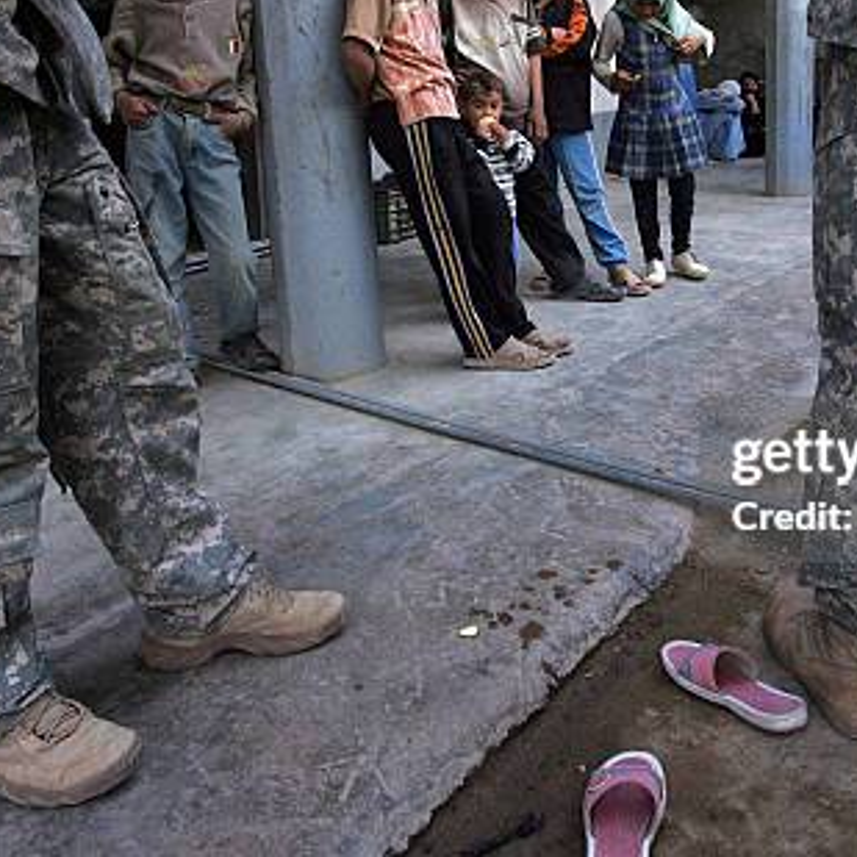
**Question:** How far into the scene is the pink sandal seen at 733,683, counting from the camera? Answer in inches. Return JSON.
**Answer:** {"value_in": 60.5}

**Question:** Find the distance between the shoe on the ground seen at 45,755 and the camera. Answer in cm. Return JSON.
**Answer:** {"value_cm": 129.1}

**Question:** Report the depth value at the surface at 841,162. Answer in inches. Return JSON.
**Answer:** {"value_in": 54.6}

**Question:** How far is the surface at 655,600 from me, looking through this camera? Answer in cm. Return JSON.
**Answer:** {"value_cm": 177.7}

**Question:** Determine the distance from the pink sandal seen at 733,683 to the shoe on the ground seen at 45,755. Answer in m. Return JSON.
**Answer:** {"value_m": 0.848}

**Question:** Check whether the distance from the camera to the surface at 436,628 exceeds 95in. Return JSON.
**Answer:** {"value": false}

